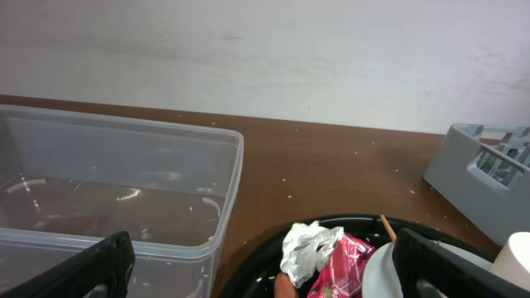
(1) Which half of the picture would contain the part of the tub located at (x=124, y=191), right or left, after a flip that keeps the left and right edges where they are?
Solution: left
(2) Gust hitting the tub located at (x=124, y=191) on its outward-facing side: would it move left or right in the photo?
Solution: right
